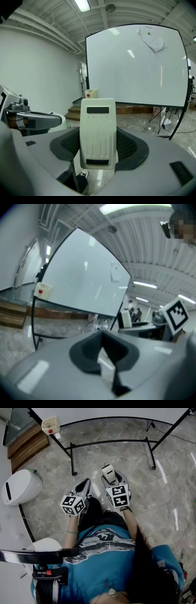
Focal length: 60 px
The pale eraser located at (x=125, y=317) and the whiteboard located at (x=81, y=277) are 595 mm apart.
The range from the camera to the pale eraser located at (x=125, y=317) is 157 mm.
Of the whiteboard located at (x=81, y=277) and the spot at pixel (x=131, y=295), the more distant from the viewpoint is the spot at pixel (x=131, y=295).
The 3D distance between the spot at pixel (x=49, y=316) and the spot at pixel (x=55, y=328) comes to 486 mm.
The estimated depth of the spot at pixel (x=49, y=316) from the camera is 1398 mm.
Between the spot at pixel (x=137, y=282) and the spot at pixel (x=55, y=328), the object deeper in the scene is the spot at pixel (x=137, y=282).
